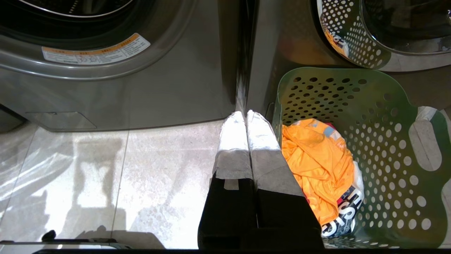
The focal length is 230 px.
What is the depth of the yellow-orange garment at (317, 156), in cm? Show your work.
Actual size: about 24.0 cm
Opposite edges: (299, 121), (339, 197)
Size in the image = sqrt((339 - 299)^2 + (197 - 121)^2) = 86 px
Distance = focal length * actual size / size in the image = 230 * 24.0 / 86 = 64.2 cm
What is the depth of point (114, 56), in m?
0.531
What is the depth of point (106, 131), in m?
0.797
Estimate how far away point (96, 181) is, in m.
0.739
